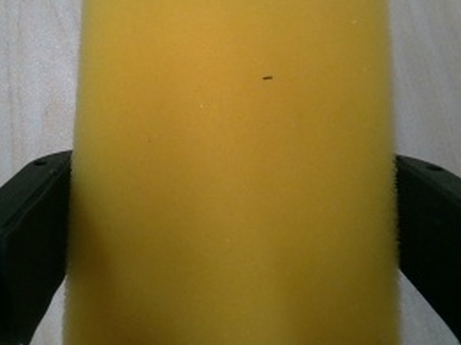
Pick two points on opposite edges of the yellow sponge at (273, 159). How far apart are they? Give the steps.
Physical size ≈ 6.4 cm
Edge pixels: (74, 159), (391, 159)
Size in pixels = 391 - 74 = 317 px
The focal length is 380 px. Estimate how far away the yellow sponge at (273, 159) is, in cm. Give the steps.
Distance = focal length · physical size / size in pixels = 380 · 6.4 / 317 = 7.7 cm
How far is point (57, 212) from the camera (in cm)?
7.4
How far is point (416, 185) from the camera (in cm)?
7.7
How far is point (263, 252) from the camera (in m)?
0.071
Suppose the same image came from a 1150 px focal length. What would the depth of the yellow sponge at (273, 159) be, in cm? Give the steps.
Distance = focal length · physical size / size in pixels = 1150 · 6.4 / 317 = 23.2 cm
